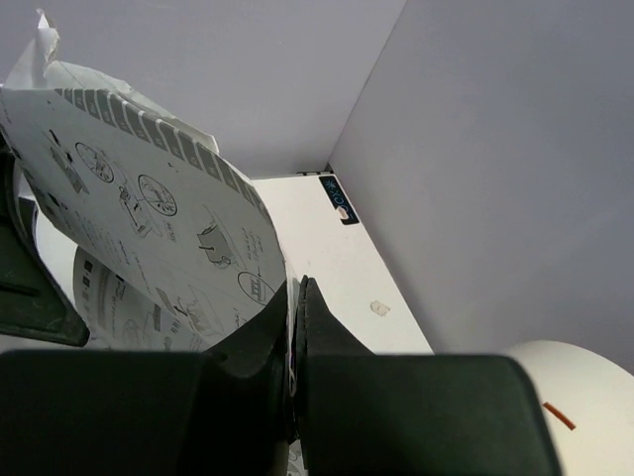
(1) dist the surface at (336,273) to the surface at (419,45)?
Solution: roughly 34.4 centimetres
(2) What is the Euclidean distance between the surface at (370,251) and the surface at (568,140)?
Solution: The distance is about 32.3 centimetres.
(3) Assess if the surface at (336,273) is at a larger distance from the camera than the surface at (568,140).
Solution: yes
(4) For this image, is the surface at (450,59) less than 120 centimetres away from the camera?
Solution: yes
(5) Now find how far the surface at (480,141) is from the surface at (281,131).
Solution: roughly 31.8 centimetres
